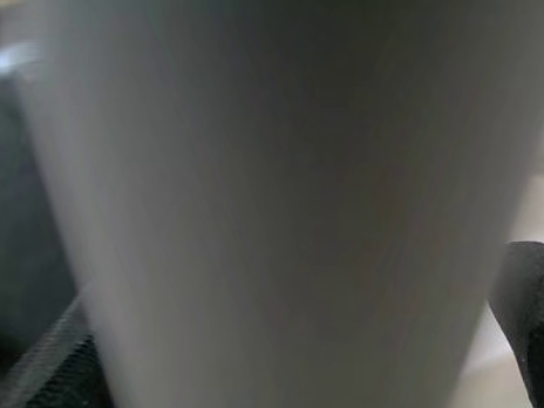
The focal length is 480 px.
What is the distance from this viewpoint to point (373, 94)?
0.136ft

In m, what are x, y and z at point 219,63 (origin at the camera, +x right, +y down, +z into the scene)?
(-0.004, -0.012, 0.041)

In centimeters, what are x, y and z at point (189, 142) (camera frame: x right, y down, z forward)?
(-0.8, -0.6, 4.7)

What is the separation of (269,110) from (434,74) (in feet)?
0.049

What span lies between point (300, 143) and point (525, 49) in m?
0.023

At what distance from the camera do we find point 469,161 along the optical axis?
0.048m

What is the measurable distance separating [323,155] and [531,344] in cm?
5.6

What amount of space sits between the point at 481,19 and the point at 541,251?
5.1cm

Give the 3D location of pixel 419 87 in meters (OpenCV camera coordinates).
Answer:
(0.013, -0.010, 0.042)

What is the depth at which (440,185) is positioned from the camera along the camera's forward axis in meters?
0.047

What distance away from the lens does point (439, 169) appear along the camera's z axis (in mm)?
46

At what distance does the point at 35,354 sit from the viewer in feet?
0.221

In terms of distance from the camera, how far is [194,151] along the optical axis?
1.84 inches

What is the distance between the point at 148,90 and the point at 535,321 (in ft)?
0.220

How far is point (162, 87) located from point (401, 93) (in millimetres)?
22

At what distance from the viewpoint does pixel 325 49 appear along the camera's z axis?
40 millimetres

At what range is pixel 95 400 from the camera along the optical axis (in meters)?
0.064

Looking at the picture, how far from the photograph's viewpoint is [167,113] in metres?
0.046
